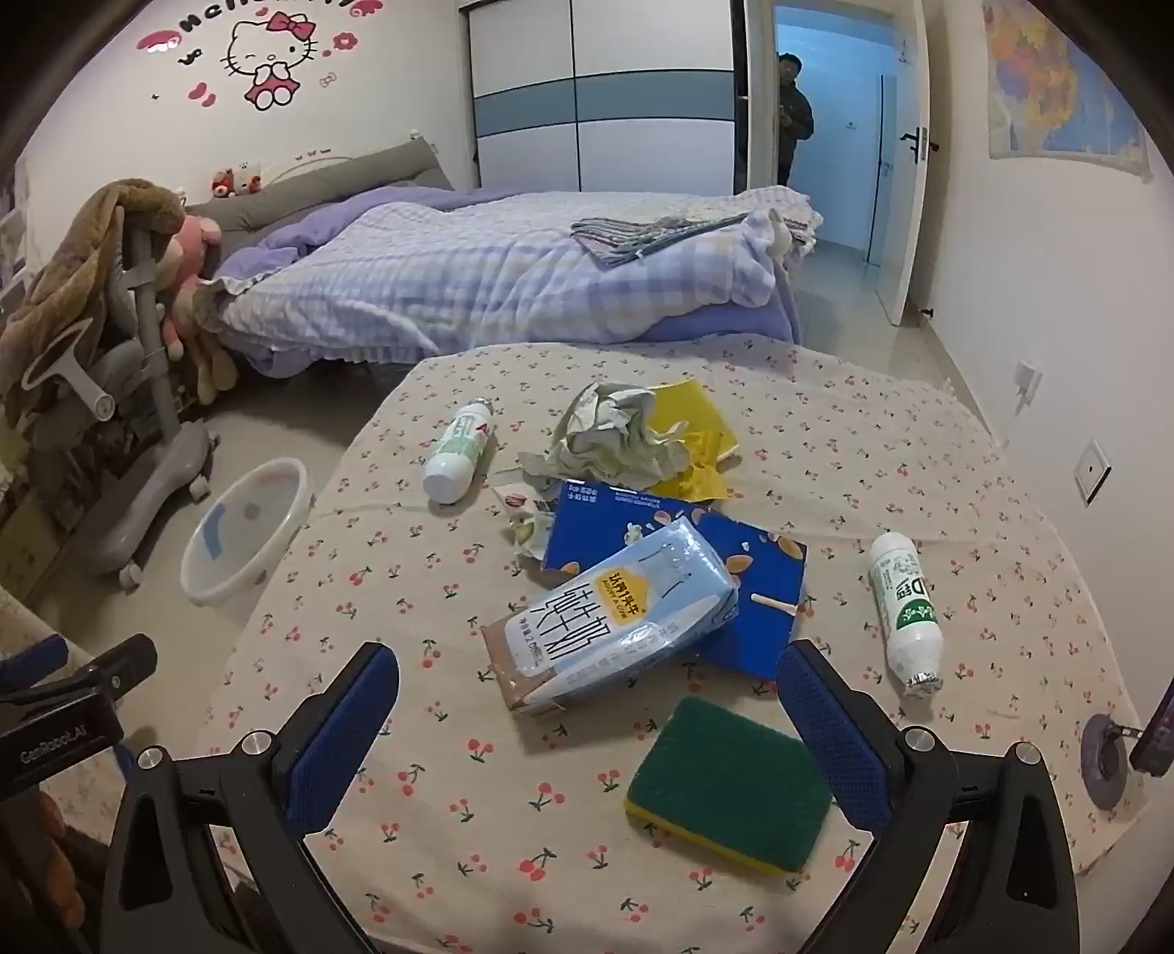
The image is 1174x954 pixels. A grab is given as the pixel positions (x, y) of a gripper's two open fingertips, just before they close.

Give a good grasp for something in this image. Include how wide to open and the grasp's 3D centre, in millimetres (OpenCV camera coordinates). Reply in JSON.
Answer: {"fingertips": [[424, 458], [509, 454]], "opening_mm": 77, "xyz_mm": [-106, -52, 371]}

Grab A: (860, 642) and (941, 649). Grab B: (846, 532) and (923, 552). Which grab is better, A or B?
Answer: A

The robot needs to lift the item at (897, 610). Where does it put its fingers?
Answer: [[847, 600], [936, 612]]

